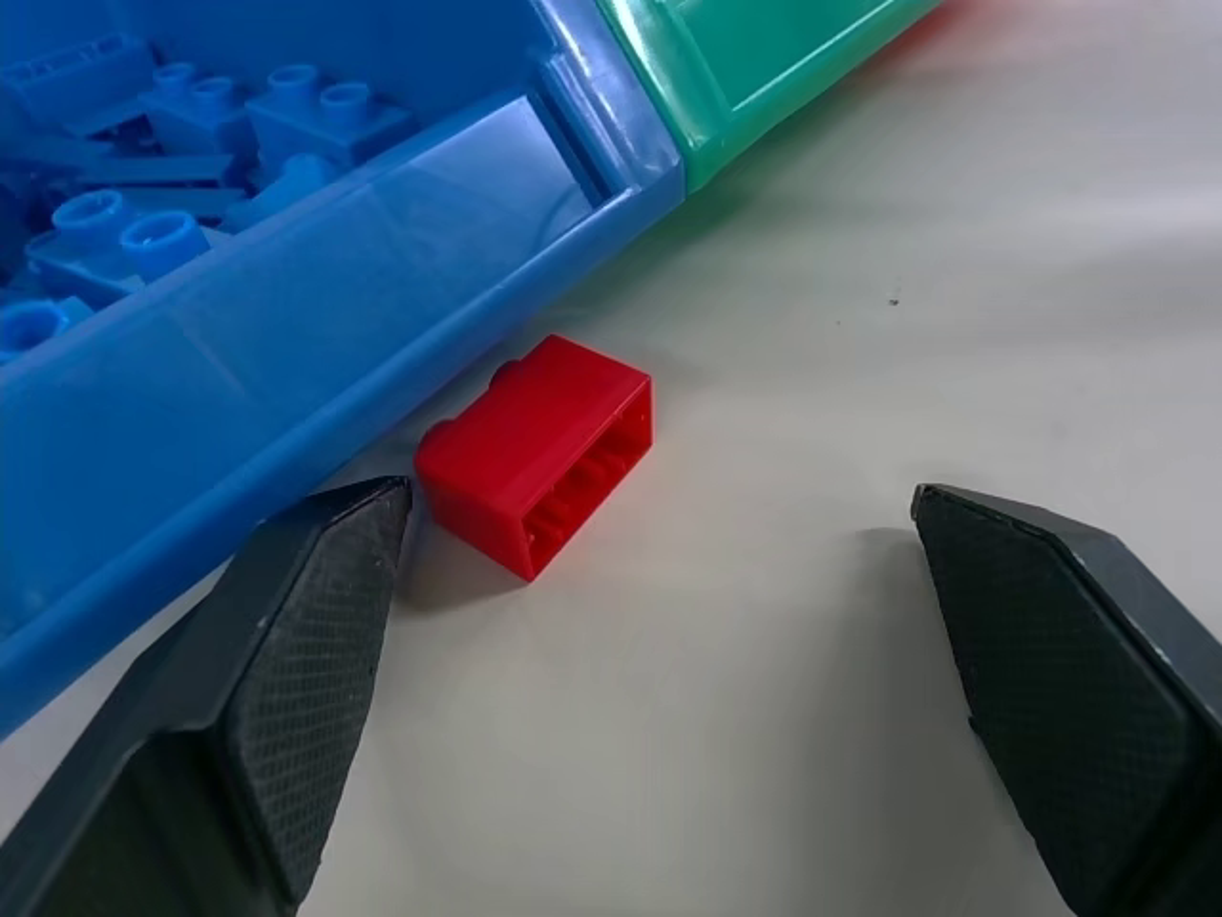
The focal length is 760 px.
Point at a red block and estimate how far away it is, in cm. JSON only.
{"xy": [520, 469], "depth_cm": 10.3}
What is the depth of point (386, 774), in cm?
9.3
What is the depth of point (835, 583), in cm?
10.5
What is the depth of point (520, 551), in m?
0.104
